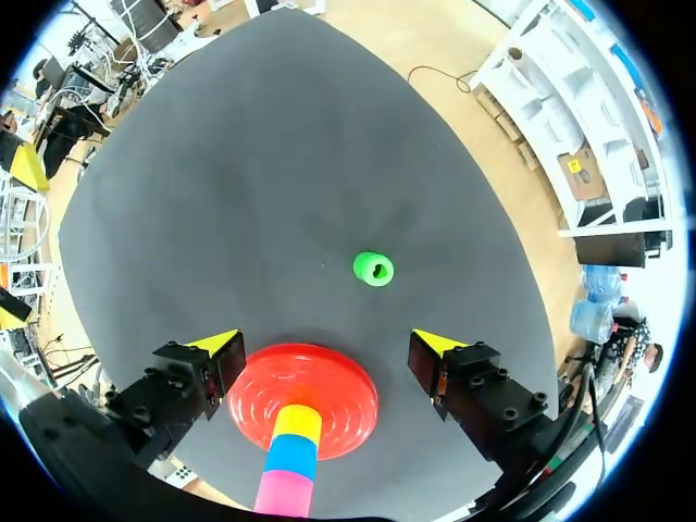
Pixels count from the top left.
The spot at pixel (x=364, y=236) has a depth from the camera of 0.218m.
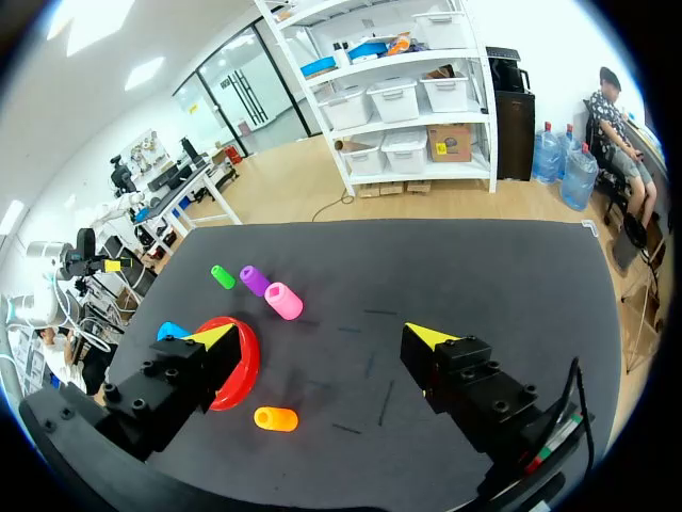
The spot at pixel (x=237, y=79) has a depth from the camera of 2.691m.
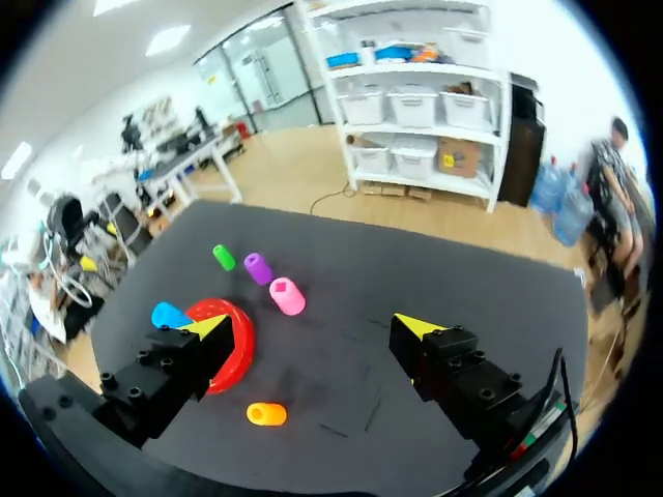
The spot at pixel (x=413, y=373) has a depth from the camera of 0.077m.
